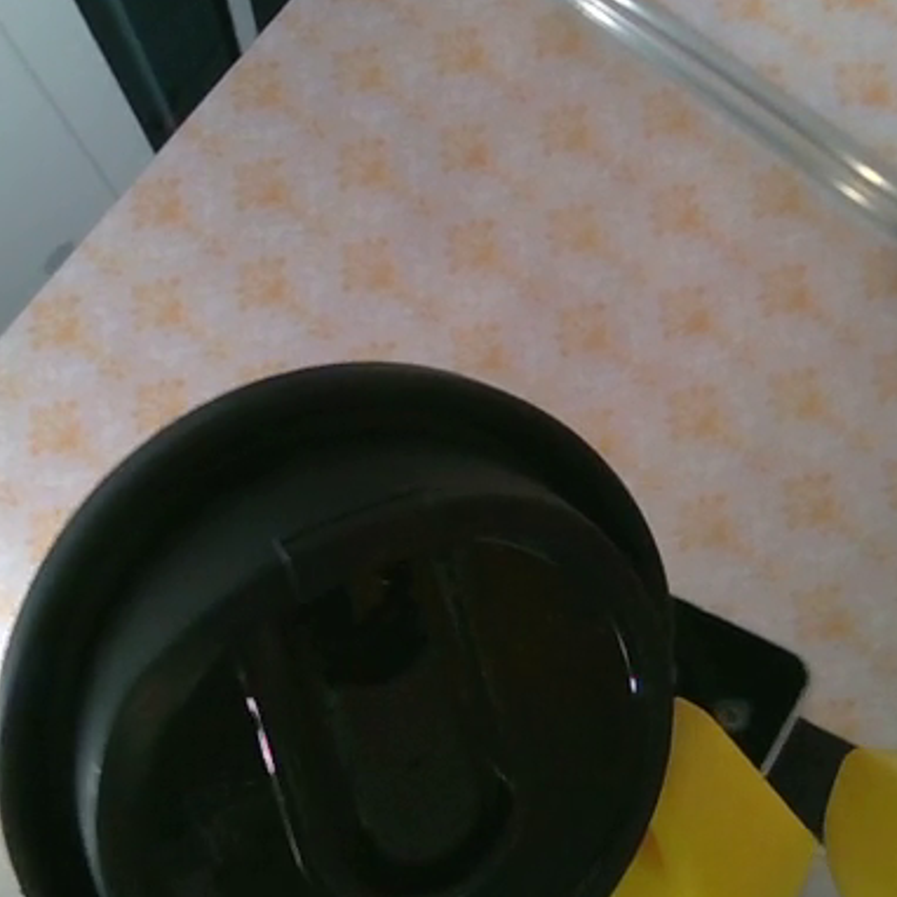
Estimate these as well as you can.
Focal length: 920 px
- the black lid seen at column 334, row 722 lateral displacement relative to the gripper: left by 4 mm
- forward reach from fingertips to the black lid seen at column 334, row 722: 5 mm
